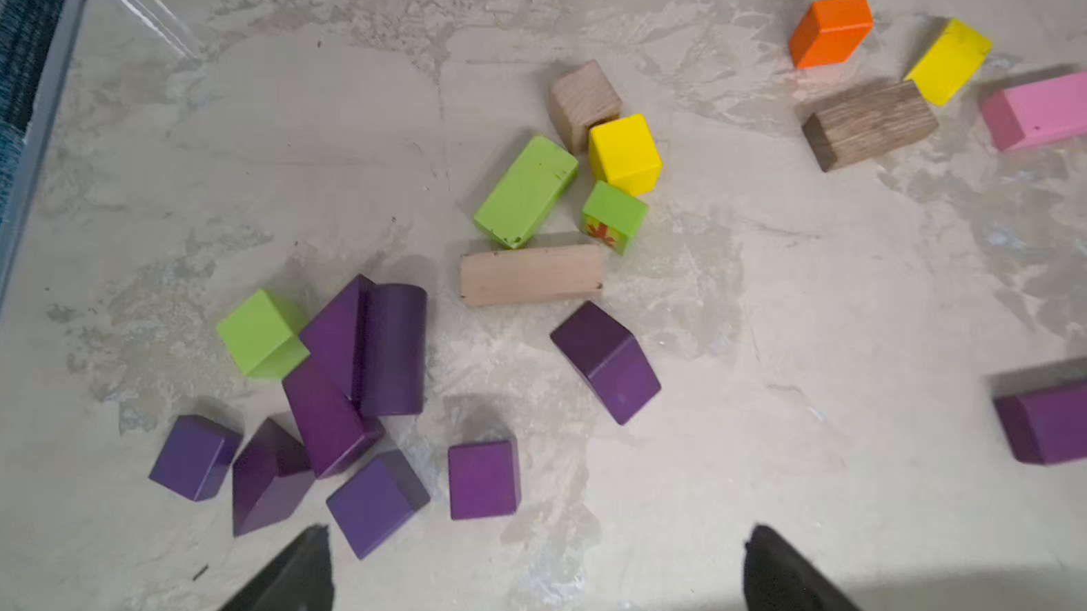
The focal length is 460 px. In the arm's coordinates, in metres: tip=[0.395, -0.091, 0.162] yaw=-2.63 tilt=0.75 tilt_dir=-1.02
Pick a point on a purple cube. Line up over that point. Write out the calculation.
Purple cube: pixel (481, 481)
Spot straight below the gripper: (551, 476)
Gap right in the picture ≈ -0.030 m
Gap up in the picture ≈ 0.001 m
Picture right, in the arm's axes = (cos(yaw), sin(yaw)) = (cos(-2.63), sin(-2.63)) = (-0.872, -0.490)
Picture up, in the arm's axes = (-sin(yaw), cos(yaw)) = (0.490, -0.872)
Move = gap right * picture right + gap up * picture up = -0.030 * (-0.872, -0.490) + 0.001 * (0.490, -0.872) = (0.027, 0.014) m
New position = tip + move = (0.395, -0.091) + (0.027, 0.014) = (0.422, -0.077) m
Distance to move = sqrt(0.027^2 + 0.014^2) = 0.030 m
Already lined up (within 0.02 m)? 0.030 >= 0.02, so no
